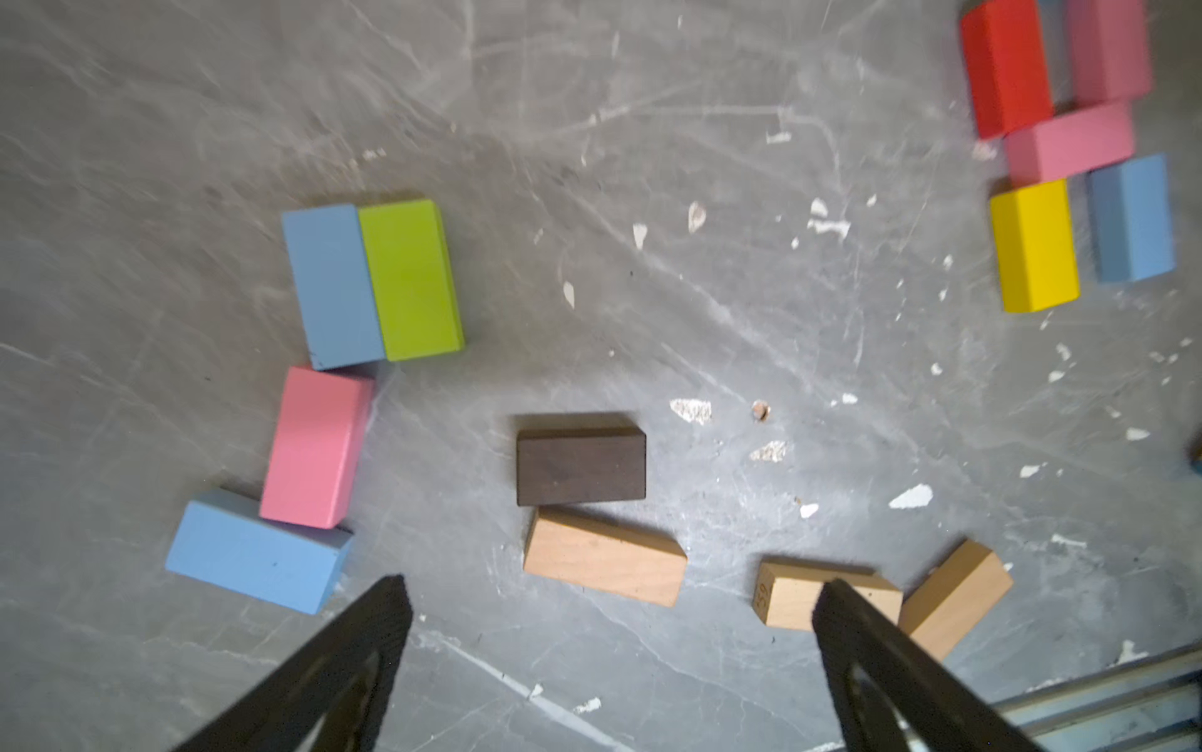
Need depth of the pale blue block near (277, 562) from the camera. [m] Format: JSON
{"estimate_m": 0.175}
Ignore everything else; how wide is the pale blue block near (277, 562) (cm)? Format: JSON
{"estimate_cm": 3.1}
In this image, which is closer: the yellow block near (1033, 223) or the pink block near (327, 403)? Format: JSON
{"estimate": "pink block"}
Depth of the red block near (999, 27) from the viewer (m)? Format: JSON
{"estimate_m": 0.211}
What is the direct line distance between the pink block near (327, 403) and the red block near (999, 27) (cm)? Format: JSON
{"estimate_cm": 36.0}
